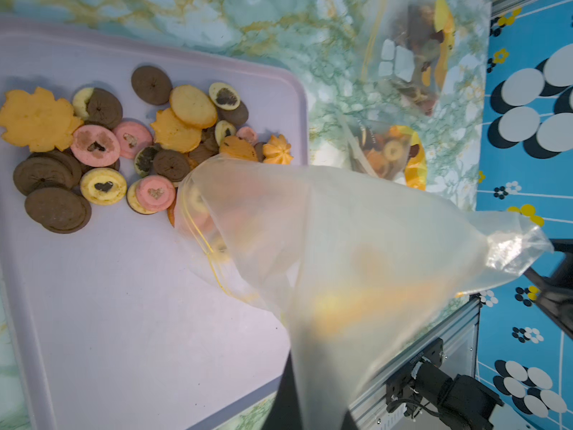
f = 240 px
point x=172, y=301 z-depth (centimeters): 26.7
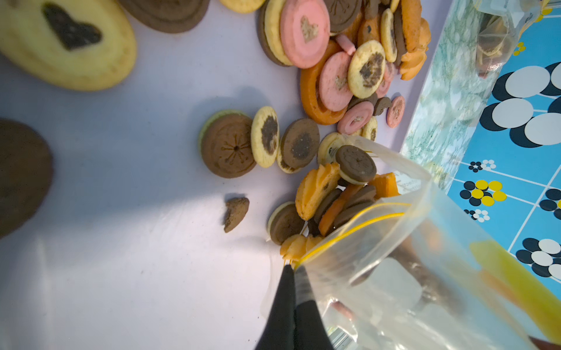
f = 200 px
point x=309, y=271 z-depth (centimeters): 9.0
